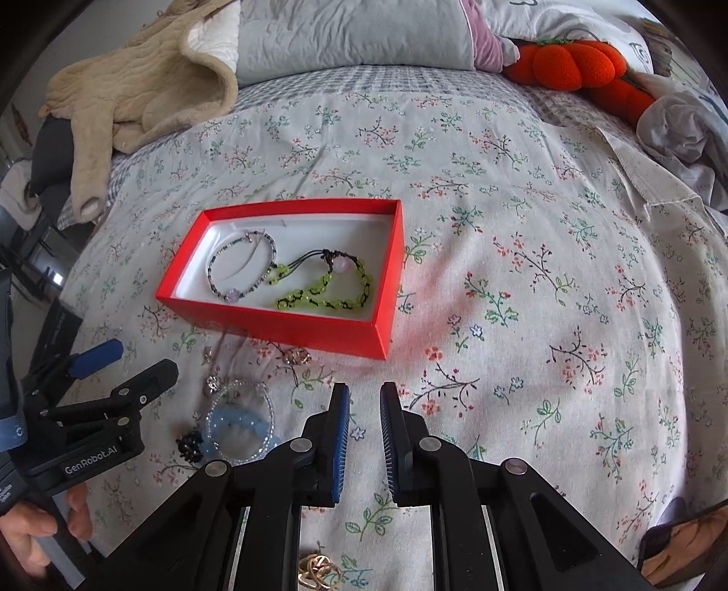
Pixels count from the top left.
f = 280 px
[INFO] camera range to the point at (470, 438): 15.5 centimetres.
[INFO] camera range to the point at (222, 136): 35.6 centimetres.
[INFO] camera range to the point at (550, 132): 28.0 centimetres.
